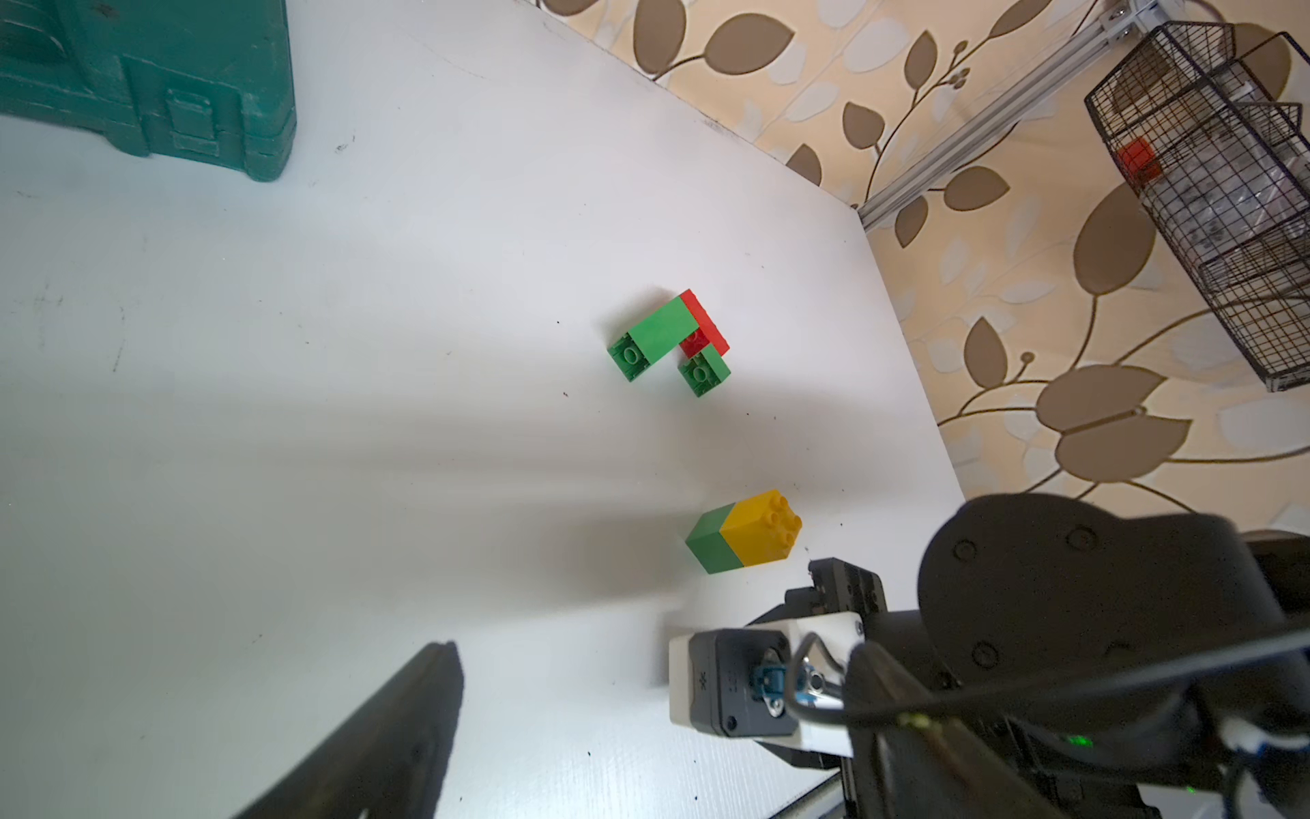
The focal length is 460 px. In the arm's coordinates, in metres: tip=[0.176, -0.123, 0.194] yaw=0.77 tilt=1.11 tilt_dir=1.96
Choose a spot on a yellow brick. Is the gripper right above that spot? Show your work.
Yellow brick: at (761, 527)
Where the gripper would land: (431, 677)
Offset right in the image ≈ 0.168 m
Offset up in the image ≈ 0.080 m
Image right, in the arm's axes = (cos(yaw), sin(yaw)) = (cos(0.77), sin(0.77)) = (0.718, 0.696)
Image up, in the arm's axes = (-sin(yaw), cos(yaw)) = (-0.696, 0.718)
Move = offset right * image right + offset up * image up = 0.168 * (0.718, 0.696) + 0.080 * (-0.696, 0.718) = (0.065, 0.174) m
Target = tip + move = (0.176, -0.123) + (0.065, 0.174) = (0.241, 0.051) m
Distance to move = sqrt(0.065^2 + 0.174^2) = 0.186 m
Lined up (within 0.02 m)? 0.186 >= 0.02, so no
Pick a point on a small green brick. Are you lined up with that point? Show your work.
Small green brick: at (703, 370)
Where the gripper would land: (431, 677)
Offset right in the image ≈ 0.167 m
Offset up in the image ≈ 0.217 m
Image right, in the arm's axes = (cos(yaw), sin(yaw)) = (cos(0.77), sin(0.77)) = (0.718, 0.696)
Image up, in the arm's axes = (-sin(yaw), cos(yaw)) = (-0.696, 0.718)
Move = offset right * image right + offset up * image up = 0.167 * (0.718, 0.696) + 0.217 * (-0.696, 0.718) = (-0.031, 0.272) m
Target = tip + move = (0.176, -0.123) + (-0.031, 0.272) = (0.145, 0.149) m
Distance to move = sqrt((-0.031)^2 + 0.272^2) = 0.274 m
Lined up (within 0.02 m)? 0.274 >= 0.02, so no
